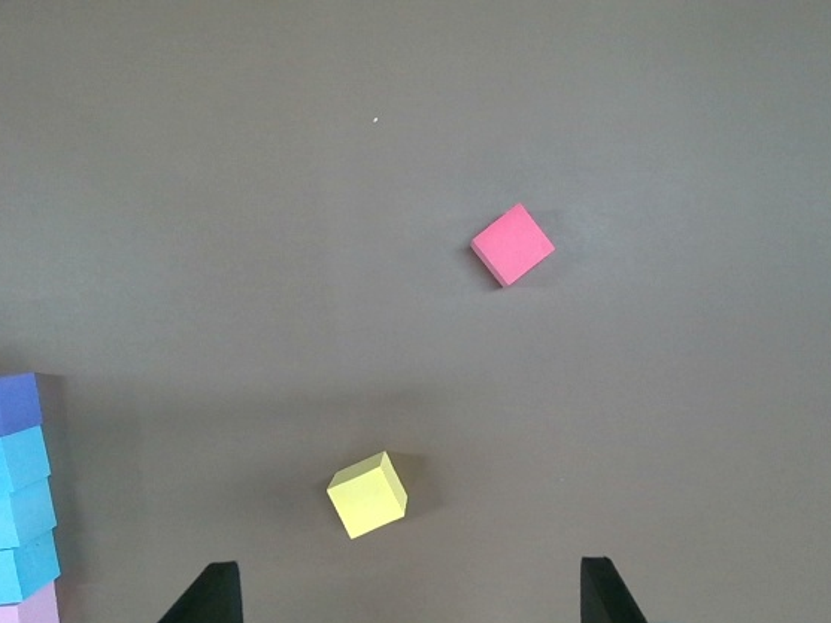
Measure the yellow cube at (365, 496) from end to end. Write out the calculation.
Actual span ≈ 7.1 cm
Opposite edges: (337, 510), (399, 480)
Span in the image = √((399 − 337)² + (510 − 480)²) = 69 px
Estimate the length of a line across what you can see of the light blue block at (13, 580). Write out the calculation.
Actual span ≈ 5.6 cm
Opposite edges: (5, 551), (19, 601)
Span in the image = √((19 − 5)² + (601 − 551)²) = 52 px
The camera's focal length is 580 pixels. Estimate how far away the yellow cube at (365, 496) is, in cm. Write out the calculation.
Depth = focal length × actual span ÷ span in the image = 580 × 7.1 ÷ 69 = 59.7 cm
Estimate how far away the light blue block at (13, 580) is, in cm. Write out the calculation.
Depth = focal length × actual span ÷ span in the image = 580 × 5.6 ÷ 52 = 62.5 cm
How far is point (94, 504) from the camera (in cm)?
66.1
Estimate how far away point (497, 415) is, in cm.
64.7
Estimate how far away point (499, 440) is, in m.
0.651
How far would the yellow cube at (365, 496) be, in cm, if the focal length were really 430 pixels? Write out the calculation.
Depth = focal length × actual span ÷ span in the image = 430 × 7.1 ÷ 69 = 44.2 cm
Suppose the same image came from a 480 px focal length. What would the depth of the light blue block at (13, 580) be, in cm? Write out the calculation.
Depth = focal length × actual span ÷ span in the image = 480 × 5.6 ÷ 52 = 51.7 cm
